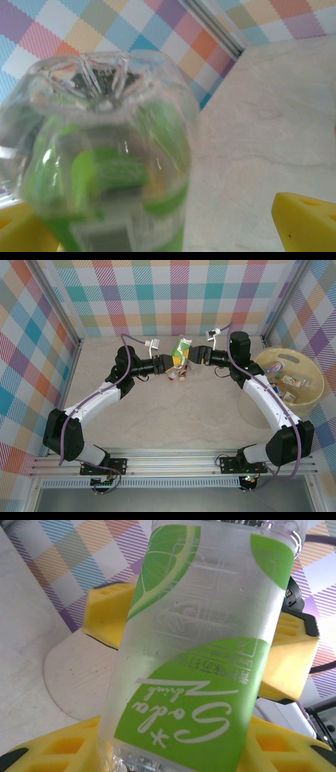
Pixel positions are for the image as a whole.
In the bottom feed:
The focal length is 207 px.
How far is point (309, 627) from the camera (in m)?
0.109
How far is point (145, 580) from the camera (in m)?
0.071
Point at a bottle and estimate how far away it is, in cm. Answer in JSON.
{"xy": [200, 641], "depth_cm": 6.0}
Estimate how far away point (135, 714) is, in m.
0.061
